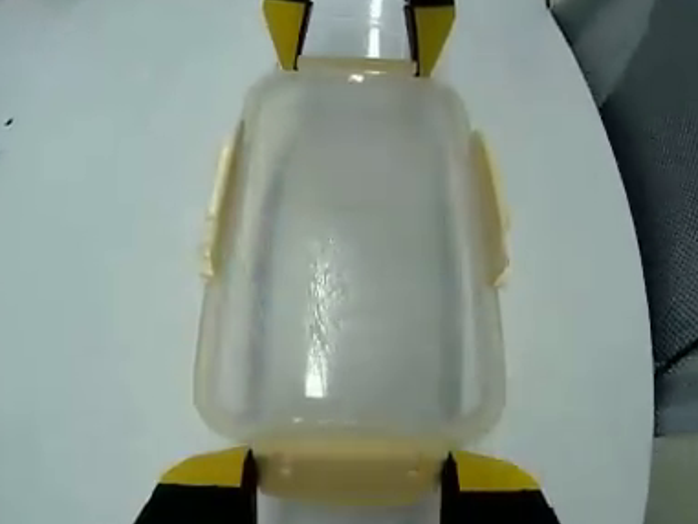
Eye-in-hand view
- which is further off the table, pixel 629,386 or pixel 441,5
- Pixel 441,5 is higher.
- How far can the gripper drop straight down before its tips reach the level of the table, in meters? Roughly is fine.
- I'd estimate 0.07 m.
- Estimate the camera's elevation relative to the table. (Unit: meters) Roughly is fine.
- It's 0.20 m up.
